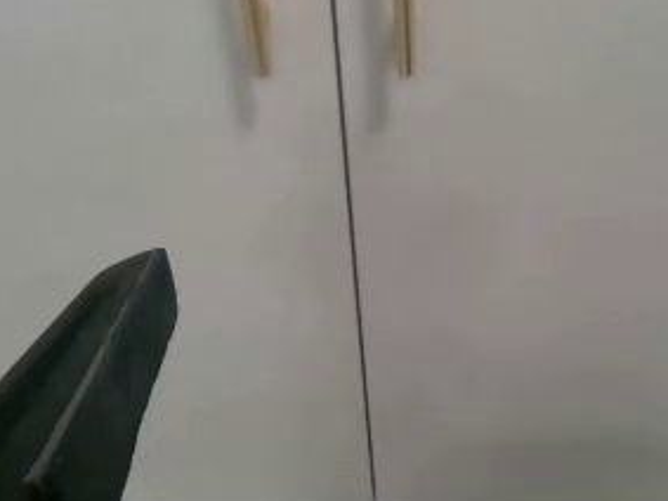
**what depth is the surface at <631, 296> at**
55.5 centimeters.

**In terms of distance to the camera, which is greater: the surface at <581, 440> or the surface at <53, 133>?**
The surface at <581, 440>.

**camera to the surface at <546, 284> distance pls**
55.4 centimeters.

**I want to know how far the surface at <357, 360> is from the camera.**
61.8 centimeters.

